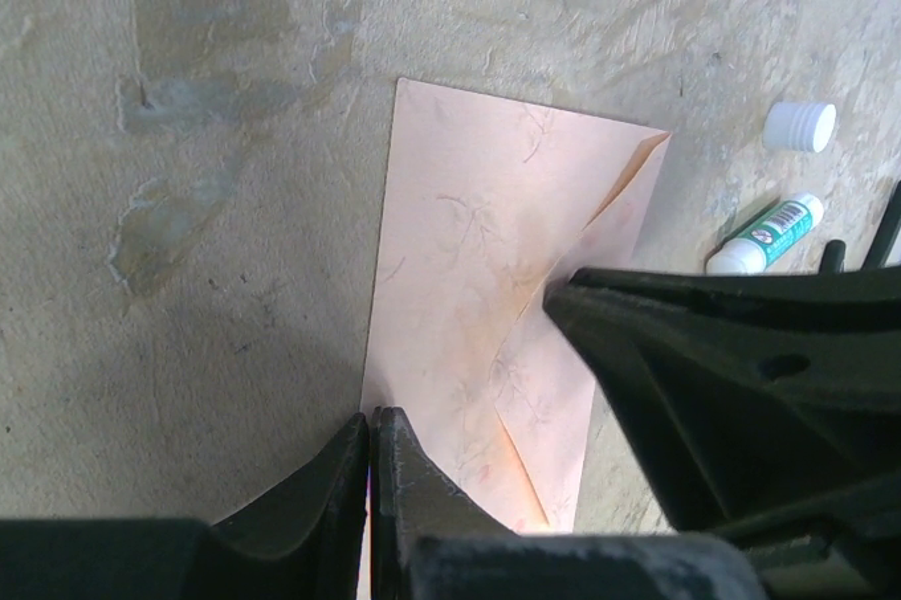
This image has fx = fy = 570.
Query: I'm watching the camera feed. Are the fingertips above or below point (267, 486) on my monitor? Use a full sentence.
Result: In the picture, the fingertips are above point (267, 486).
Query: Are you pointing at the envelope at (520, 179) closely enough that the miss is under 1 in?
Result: No.
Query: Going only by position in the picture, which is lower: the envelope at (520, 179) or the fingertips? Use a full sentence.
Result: The fingertips are lower in the picture.
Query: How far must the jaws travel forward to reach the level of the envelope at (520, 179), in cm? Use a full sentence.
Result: Moving straight along its axis, the tool tip reaches the level of the envelope at (520, 179) after 5.5 cm.
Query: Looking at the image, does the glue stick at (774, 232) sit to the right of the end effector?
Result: Yes.
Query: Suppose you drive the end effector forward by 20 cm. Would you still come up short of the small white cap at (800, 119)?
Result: No.
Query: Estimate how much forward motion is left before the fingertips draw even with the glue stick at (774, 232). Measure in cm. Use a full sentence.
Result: To be level with the glue stick at (774, 232), the gripper must still advance 11.8 cm.
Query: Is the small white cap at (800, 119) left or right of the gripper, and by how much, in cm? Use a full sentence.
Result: With respect to the gripper tips, the lateral displacement of the small white cap at (800, 119) is 17.4 cm right.
